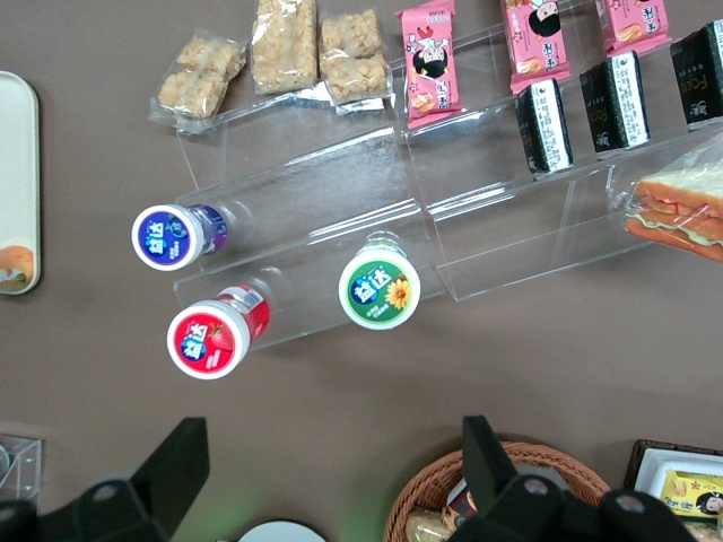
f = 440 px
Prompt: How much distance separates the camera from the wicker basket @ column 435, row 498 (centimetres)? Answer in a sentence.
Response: The wicker basket @ column 435, row 498 lies at roughly 53.0 centimetres from the camera.

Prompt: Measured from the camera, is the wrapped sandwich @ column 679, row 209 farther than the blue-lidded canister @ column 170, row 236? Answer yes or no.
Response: no

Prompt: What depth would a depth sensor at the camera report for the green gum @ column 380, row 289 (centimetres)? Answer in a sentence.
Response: By my estimate, the green gum @ column 380, row 289 is 29.3 centimetres from the camera.

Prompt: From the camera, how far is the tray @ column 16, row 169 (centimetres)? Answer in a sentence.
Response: The camera's distance to the tray @ column 16, row 169 comes out to 52.9 centimetres.

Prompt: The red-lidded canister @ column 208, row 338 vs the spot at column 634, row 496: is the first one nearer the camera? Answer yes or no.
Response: no

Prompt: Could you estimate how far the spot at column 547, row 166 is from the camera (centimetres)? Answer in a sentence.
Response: The spot at column 547, row 166 lies at roughly 36.0 centimetres from the camera.

